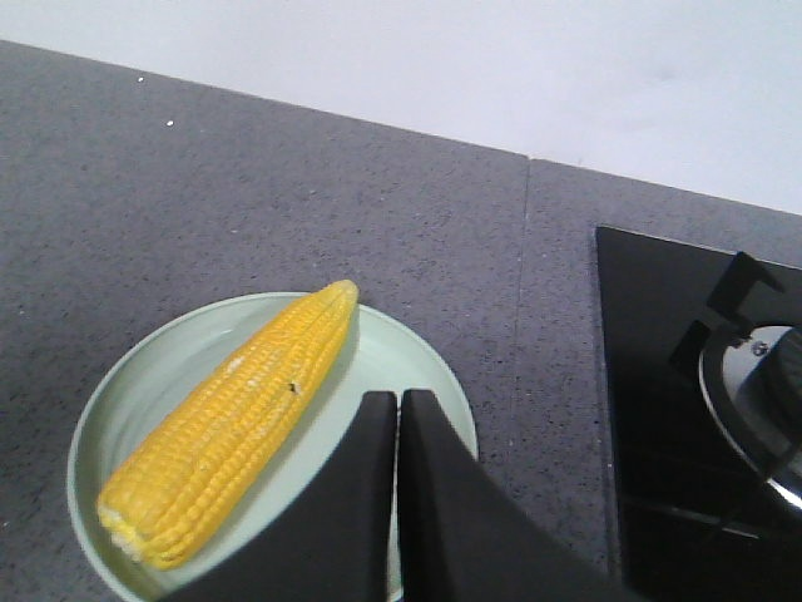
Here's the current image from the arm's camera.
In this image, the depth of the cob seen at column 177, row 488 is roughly 26.0 cm.
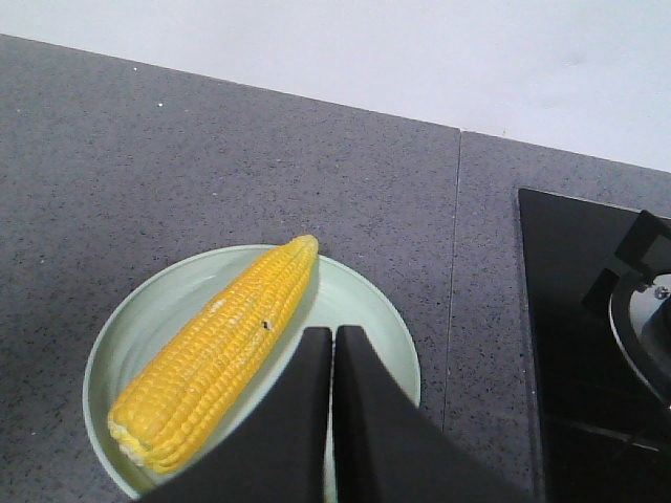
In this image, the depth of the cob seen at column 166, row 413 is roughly 26.1 cm.
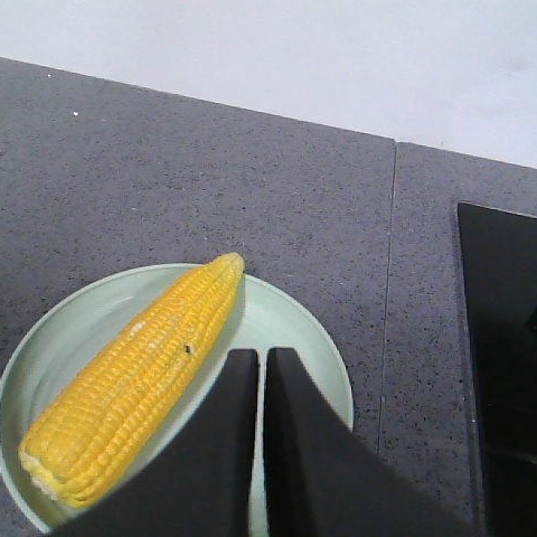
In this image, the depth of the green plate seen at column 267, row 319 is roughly 37.7 cm.
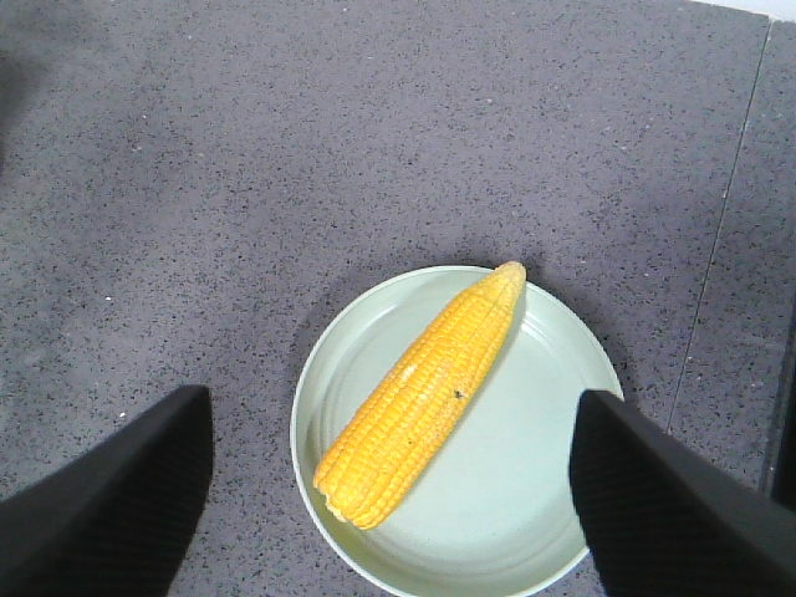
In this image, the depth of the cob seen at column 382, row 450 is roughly 33.5 cm.
